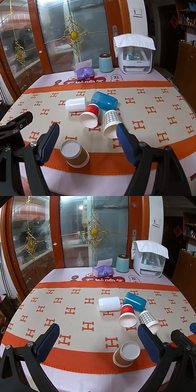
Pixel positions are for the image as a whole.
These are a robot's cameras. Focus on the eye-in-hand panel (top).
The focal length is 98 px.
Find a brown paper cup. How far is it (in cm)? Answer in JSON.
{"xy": [75, 153], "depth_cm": 21.1}
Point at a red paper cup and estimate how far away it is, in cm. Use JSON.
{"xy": [89, 115], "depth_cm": 33.9}
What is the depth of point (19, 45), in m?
0.79
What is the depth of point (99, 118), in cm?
39.5
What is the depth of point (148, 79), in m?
0.58
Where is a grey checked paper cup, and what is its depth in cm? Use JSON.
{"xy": [111, 124], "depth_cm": 28.0}
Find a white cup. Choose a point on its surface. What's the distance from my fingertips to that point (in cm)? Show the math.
Where the fingertips would meet: pixel (88, 125), depth ≈ 12.9 cm
White cup: pixel (75, 104), depth ≈ 41.5 cm
Ahead = object depth − fingertip depth = 41.5 − 12.9 = 28.6 cm
Right of the fingertips ≈ -5.2 cm
Down from the fingertips ≈ -1.1 cm
Total distance = √(ahead² + right² + down²) = √(28.6² + (-5.2)² + (-1.1)²) = 29.1 cm
